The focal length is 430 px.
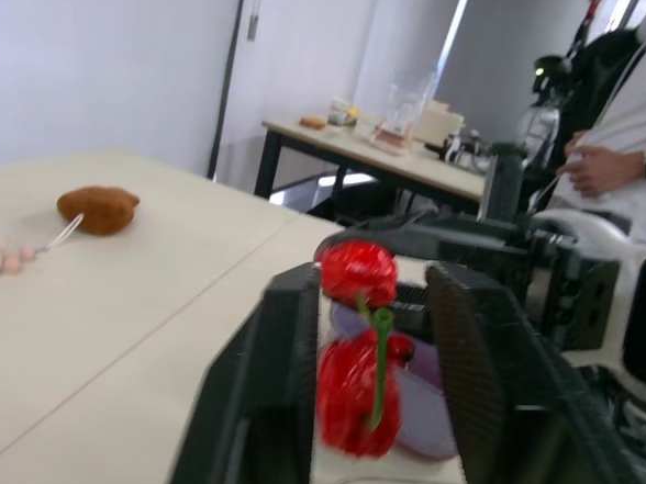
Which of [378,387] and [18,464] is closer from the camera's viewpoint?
[378,387]

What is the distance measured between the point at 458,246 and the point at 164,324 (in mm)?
333

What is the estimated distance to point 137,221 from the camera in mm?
572

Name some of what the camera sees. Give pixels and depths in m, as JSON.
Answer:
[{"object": "person", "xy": [632, 146], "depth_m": 0.927}]

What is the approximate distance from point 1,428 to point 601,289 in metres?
0.343

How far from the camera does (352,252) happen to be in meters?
0.124

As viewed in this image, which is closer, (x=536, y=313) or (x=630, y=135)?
(x=536, y=313)

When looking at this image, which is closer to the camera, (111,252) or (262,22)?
(111,252)

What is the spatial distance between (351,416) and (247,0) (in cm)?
136.5

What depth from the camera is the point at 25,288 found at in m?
0.399

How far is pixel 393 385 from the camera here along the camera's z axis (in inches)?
4.68

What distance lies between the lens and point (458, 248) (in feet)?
0.470

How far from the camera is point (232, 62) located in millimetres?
1265

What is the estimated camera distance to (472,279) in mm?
82

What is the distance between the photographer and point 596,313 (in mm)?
149

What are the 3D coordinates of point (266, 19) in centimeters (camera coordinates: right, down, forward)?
(-17.5, -69.2, 134.1)

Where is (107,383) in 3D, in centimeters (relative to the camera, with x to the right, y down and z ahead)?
(-16.3, 10.7, 32.9)

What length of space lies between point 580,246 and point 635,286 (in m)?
0.022
